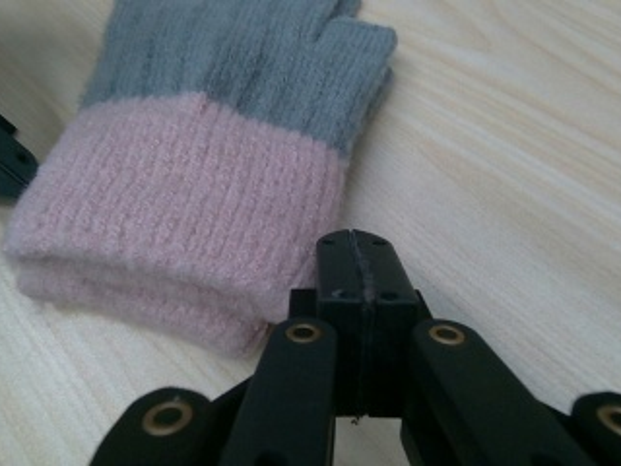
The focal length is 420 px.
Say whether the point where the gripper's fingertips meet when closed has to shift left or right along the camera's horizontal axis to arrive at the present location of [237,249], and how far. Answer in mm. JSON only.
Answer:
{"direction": "left", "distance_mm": 29}

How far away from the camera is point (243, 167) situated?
0.135 metres

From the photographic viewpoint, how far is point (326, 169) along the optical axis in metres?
0.140

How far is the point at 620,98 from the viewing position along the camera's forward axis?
6.07 inches

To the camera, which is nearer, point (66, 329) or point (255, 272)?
point (255, 272)

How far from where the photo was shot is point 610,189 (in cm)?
14.1

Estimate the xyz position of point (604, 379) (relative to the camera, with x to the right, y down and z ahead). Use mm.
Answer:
(83, 41, 118)

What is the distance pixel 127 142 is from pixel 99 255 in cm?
3.9

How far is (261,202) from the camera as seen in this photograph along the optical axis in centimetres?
13.1

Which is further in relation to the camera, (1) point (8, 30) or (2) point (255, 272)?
(1) point (8, 30)

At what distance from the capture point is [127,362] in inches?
5.07

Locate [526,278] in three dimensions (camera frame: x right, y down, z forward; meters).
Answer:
(0.067, 0.014, 0.131)

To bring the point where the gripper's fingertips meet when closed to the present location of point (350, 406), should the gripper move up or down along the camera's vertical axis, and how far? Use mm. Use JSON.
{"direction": "down", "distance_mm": 25}

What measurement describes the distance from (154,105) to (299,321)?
0.106 meters

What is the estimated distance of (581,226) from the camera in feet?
0.447

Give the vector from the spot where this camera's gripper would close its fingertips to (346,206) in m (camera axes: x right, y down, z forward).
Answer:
(0.004, -0.015, 0.032)

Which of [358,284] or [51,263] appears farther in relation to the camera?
[51,263]

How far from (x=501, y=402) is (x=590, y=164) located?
125mm

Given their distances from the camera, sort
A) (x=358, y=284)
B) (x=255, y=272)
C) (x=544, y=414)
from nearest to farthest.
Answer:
(x=544, y=414) < (x=358, y=284) < (x=255, y=272)

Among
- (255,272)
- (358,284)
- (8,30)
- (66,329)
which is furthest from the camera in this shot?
(8,30)

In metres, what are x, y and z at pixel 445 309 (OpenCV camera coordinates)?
(0.041, 0.023, 0.129)

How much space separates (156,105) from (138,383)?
91 mm

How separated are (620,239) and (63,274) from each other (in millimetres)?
175

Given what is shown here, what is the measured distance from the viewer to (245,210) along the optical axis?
5.05 inches

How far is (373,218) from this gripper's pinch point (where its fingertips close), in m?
0.035

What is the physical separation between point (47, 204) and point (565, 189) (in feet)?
0.538

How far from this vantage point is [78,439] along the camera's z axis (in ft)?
0.397
